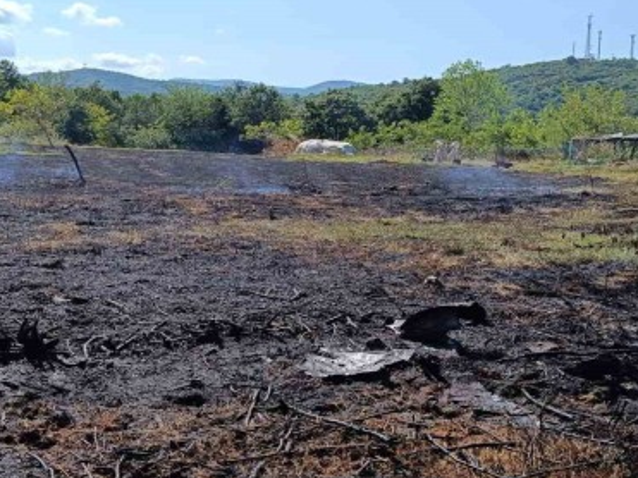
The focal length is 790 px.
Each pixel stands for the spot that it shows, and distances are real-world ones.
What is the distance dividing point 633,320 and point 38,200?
1401 centimetres

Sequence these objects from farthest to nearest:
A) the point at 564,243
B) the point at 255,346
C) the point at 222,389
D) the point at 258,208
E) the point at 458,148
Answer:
the point at 458,148 → the point at 258,208 → the point at 564,243 → the point at 255,346 → the point at 222,389

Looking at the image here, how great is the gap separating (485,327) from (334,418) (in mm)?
2708

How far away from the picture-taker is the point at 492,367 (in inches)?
229

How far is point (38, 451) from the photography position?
4174 millimetres

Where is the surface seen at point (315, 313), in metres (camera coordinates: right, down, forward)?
(-0.03, 0.70, 7.37)

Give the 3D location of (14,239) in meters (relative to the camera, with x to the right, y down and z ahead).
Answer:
(-4.50, 0.01, 11.77)

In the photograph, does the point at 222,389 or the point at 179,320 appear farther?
the point at 179,320

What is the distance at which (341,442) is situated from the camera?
14.2 ft

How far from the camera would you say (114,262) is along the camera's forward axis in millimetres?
10055

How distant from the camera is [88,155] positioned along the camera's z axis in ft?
132

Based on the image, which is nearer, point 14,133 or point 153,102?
point 14,133

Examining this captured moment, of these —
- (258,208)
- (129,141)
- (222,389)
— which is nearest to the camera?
(222,389)

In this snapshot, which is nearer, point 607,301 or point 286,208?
point 607,301

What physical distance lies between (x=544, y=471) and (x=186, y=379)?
265 cm

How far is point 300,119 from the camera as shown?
63.7m

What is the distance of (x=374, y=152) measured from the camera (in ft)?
177

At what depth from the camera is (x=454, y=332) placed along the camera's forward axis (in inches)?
265

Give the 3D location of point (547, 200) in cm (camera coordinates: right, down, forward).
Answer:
(623, -106, 2133)

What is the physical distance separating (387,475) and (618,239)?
32.4ft

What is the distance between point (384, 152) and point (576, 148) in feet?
40.8

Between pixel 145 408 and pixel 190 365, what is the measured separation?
3.07ft

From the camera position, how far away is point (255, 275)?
30.7 feet
